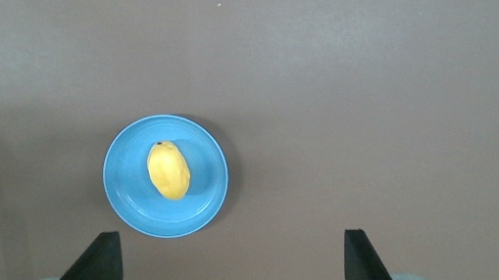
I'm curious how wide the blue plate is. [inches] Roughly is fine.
8
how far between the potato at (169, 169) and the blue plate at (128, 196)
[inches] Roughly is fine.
5
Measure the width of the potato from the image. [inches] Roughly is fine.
2
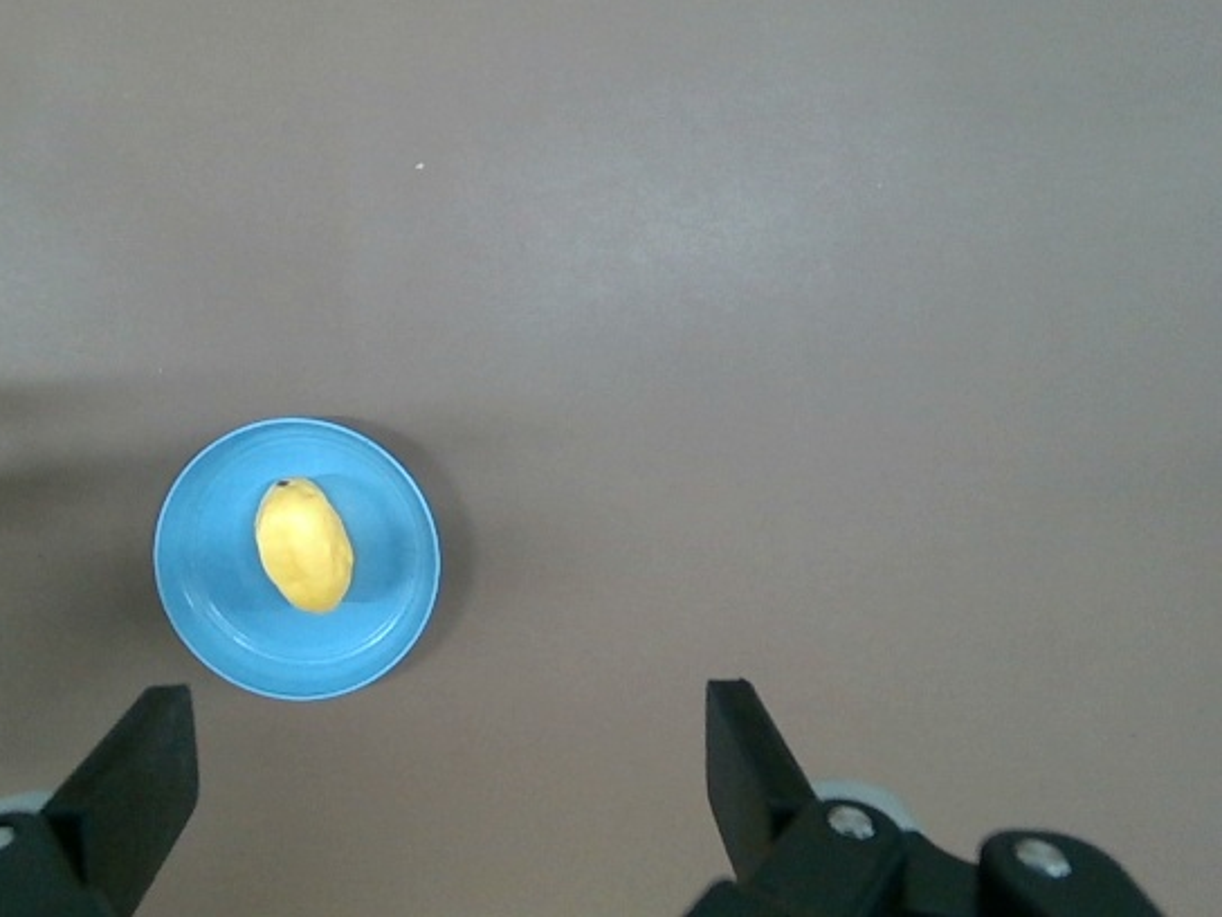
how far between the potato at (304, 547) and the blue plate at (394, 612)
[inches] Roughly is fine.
4
